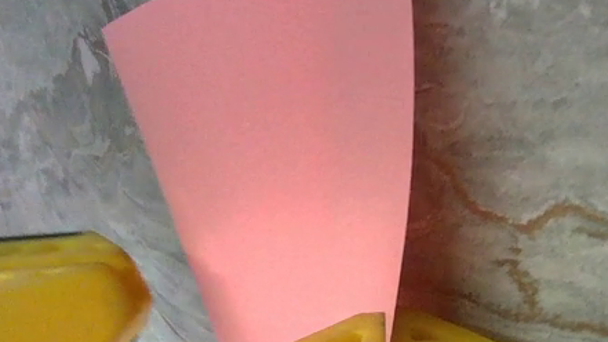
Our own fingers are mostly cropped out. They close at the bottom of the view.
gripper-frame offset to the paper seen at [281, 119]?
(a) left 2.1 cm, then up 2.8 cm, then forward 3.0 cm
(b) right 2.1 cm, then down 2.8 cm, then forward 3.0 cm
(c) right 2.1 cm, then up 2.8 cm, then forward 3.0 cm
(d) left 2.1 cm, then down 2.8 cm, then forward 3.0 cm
(a) left 2.1 cm, then up 2.8 cm, then forward 3.0 cm

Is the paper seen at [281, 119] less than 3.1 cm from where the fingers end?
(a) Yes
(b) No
(b) No

